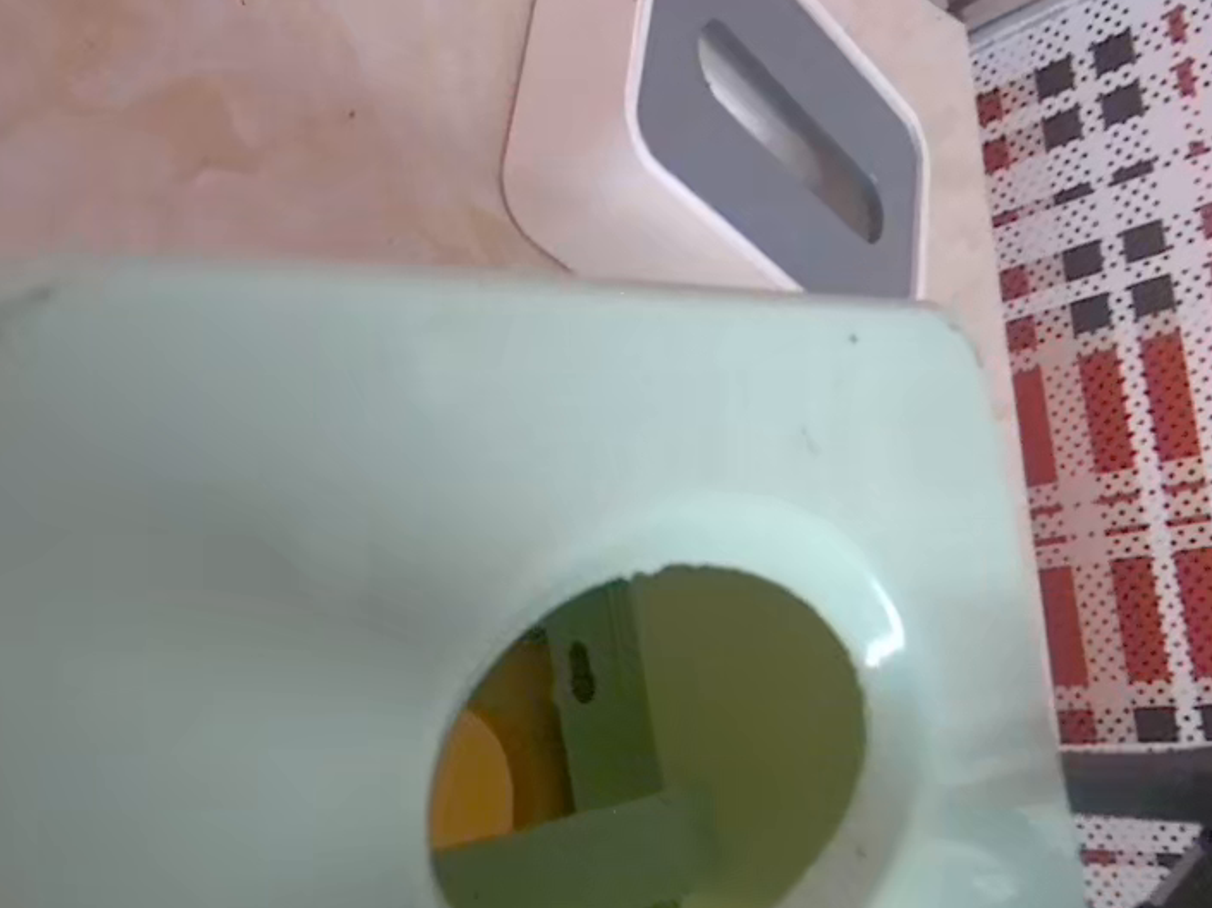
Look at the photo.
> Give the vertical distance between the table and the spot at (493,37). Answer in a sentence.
It's 0.000 m up.
